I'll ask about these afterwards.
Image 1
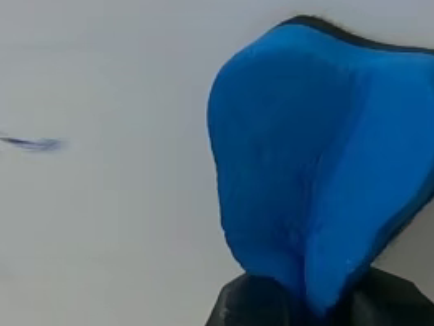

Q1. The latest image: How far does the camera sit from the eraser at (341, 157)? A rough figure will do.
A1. The depth of the eraser at (341, 157) is 9 cm.

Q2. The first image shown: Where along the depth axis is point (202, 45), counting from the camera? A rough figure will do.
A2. The distance from the camera to point (202, 45) is 9 cm.

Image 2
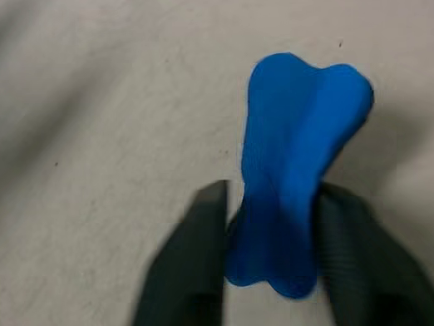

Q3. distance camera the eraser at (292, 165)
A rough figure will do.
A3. The distance from the camera to the eraser at (292, 165) comes out to 9 cm.

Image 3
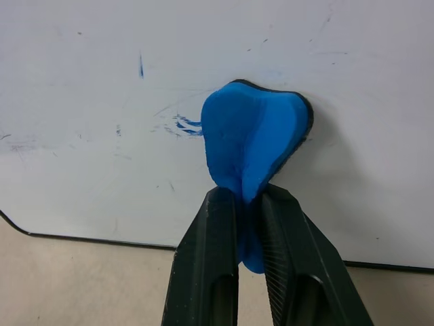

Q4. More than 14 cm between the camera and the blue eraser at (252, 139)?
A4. No

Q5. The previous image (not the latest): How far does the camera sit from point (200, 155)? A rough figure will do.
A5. Looking through the camera, point (200, 155) is about 14 cm away.

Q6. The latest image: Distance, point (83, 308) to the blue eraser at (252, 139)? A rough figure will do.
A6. The actual distance between point (83, 308) and the blue eraser at (252, 139) is close to 16 cm.

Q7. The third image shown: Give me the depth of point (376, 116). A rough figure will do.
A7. Point (376, 116) sits 9 cm from the camera.

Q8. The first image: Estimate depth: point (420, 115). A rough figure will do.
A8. As far as I can tell, point (420, 115) is 8 cm from the camera.

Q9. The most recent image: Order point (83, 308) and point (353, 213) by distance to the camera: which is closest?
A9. Comparing how far point (83, 308) and point (353, 213) are from the camera, the nearer is point (353, 213).

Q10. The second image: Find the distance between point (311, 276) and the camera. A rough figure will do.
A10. Point (311, 276) appears at a camera distance of 9 cm.

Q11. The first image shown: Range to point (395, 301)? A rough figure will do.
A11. Point (395, 301) sits 8 cm from the camera.

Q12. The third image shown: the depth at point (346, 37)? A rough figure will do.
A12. The distance from the camera to point (346, 37) is 8 cm.

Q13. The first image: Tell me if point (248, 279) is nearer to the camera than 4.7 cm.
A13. No

